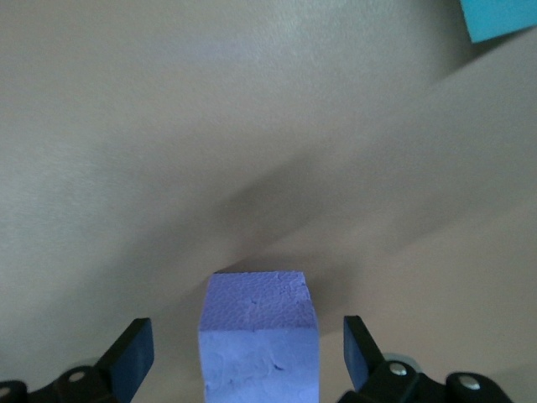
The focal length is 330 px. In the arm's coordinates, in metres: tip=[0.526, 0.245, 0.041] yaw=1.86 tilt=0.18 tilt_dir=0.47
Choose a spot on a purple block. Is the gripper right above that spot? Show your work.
Purple block: at (258, 335)
Where the gripper would land: (249, 321)
Offset right in the picture ≈ 0.005 m
Offset up in the picture ≈ 0.003 m
Picture right, in the arm's axes = (cos(yaw), sin(yaw)) = (cos(1.86), sin(1.86)) = (-0.285, 0.958)
Picture up, in the arm's axes = (-sin(yaw), cos(yaw)) = (-0.958, -0.285)
Move = offset right · picture right + offset up · picture up = 0.005 · (-0.285, 0.958) + 0.003 · (-0.958, -0.285) = (-0.004, 0.004) m
New position = tip + move = (0.526, 0.245) + (-0.004, 0.004) = (0.522, 0.249) m
Distance to move = √((-0.004)² + 0.004²) = 0.006 m
Lined up (within 0.02 m)? 0.006 < 0.02, so yes
